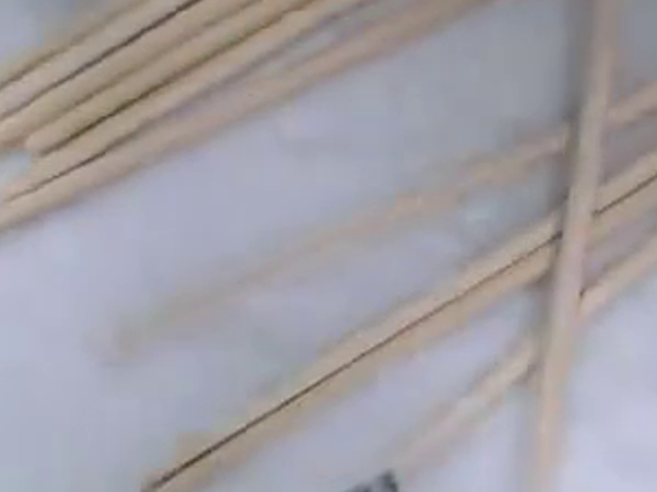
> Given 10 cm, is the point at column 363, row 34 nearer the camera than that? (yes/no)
no
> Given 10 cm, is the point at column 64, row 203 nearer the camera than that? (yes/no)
no
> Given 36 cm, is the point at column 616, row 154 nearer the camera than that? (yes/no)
yes
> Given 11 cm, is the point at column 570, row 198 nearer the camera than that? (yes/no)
no
